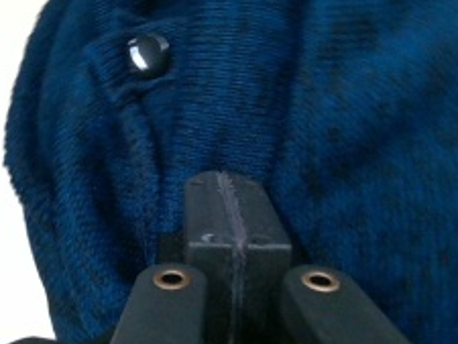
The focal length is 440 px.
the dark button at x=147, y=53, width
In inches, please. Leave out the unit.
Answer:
0.4
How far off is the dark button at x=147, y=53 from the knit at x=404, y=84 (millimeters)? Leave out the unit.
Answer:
70
